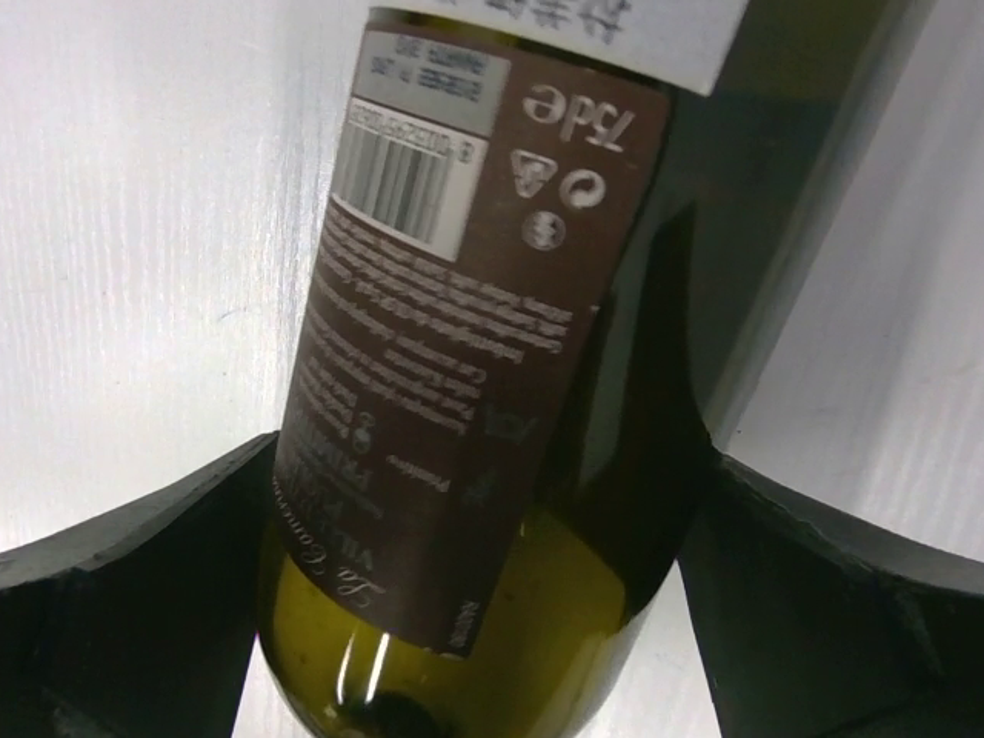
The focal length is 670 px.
In this image, the bottle at [577, 183] sits on the gripper's right.
